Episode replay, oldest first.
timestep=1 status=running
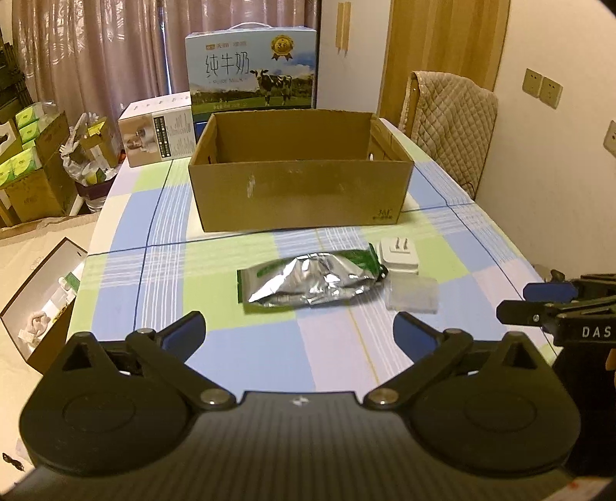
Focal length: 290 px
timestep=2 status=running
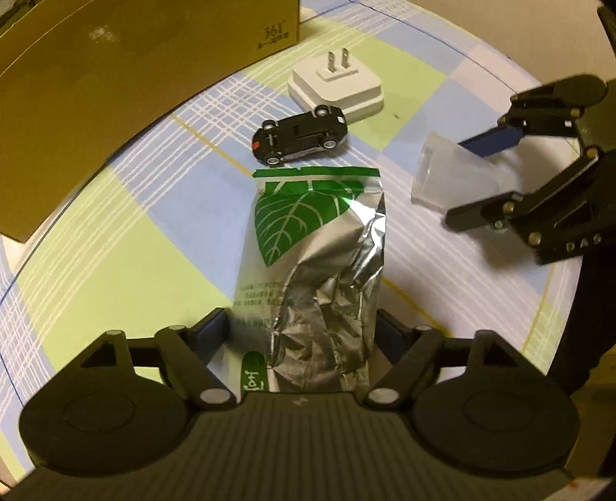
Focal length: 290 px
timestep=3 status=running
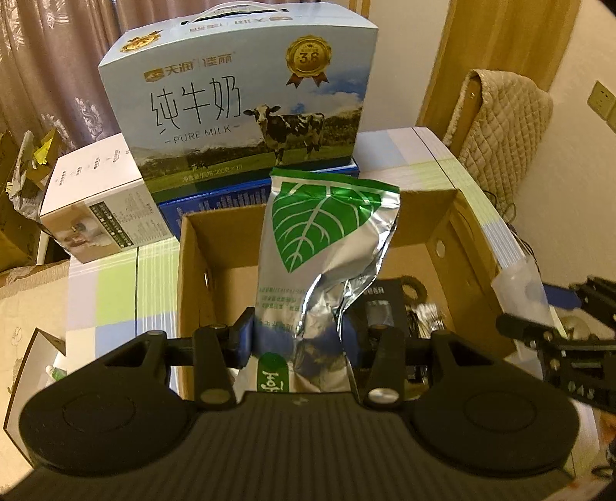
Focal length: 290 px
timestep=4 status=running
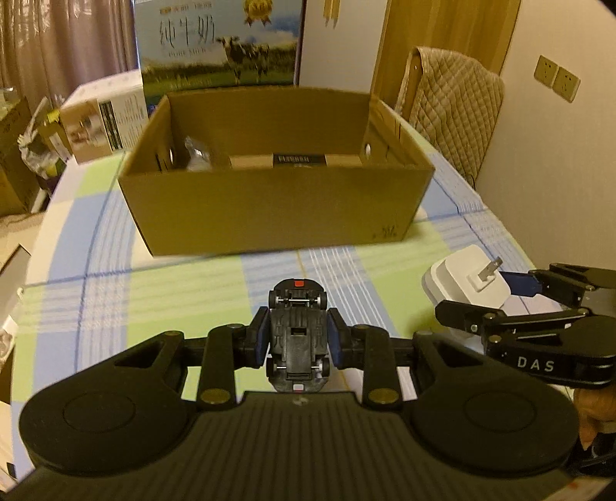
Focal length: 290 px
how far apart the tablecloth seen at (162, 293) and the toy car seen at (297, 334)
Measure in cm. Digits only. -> 22.9
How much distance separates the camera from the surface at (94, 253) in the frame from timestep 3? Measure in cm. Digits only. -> 37.3
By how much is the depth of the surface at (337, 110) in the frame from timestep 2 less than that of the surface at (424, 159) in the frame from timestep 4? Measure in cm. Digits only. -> 12.1
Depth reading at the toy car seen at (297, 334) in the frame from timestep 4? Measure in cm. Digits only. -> 14.4
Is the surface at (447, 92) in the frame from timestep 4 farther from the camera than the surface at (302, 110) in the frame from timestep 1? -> Yes.
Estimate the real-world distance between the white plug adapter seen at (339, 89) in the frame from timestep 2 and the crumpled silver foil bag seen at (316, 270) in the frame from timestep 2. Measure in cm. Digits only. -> 13.8
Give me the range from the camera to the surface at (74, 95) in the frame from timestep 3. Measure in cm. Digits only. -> 90.6
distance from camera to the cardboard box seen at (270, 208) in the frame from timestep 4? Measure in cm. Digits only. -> 29.7
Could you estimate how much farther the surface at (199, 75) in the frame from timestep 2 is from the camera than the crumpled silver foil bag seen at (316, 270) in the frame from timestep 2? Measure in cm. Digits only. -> 7.7
